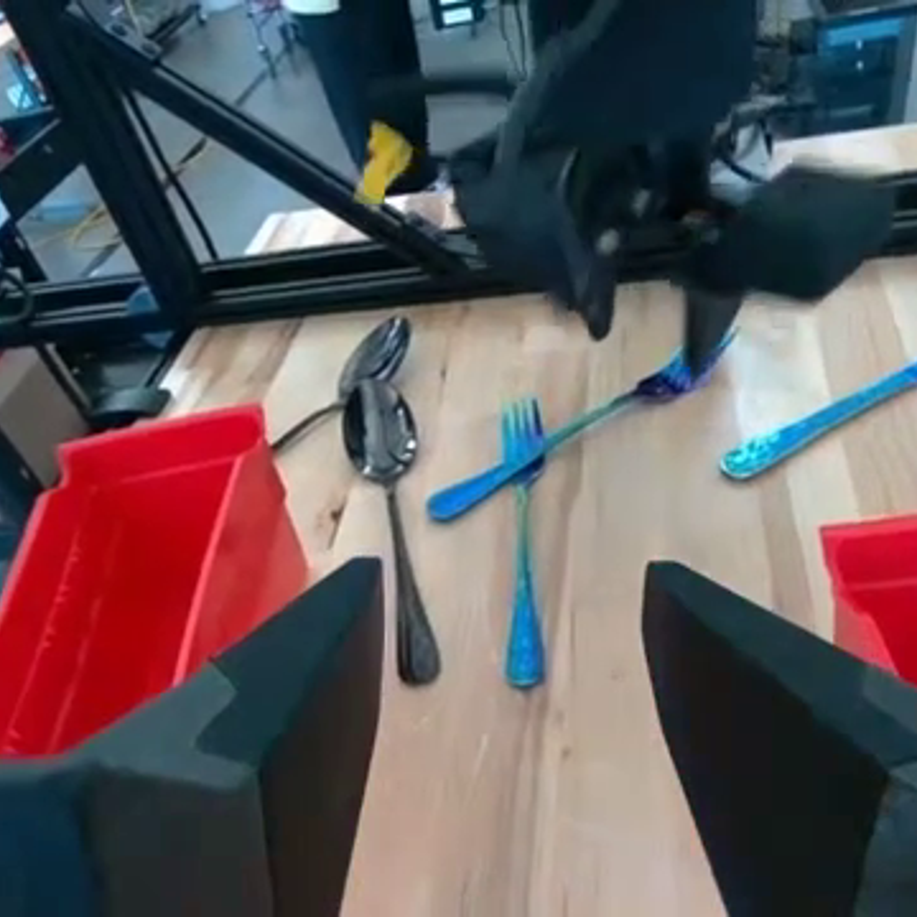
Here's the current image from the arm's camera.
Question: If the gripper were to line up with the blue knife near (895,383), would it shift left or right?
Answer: Right.

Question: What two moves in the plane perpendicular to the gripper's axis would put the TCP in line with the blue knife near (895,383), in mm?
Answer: 227 mm to the right, then 62 mm down.

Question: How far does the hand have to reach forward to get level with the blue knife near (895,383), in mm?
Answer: 322 mm.

